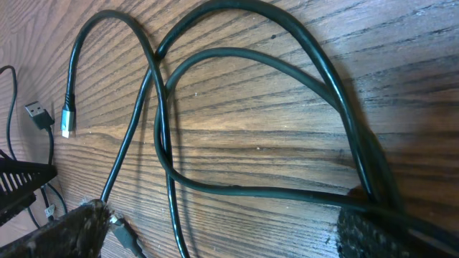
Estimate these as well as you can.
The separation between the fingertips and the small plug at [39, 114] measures 26 cm.
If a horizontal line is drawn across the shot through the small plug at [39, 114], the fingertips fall below it.
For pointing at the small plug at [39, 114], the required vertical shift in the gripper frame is down.
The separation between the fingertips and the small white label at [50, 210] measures 33 cm.
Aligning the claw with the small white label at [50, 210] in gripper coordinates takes 24 cm to the left and 16 cm down.
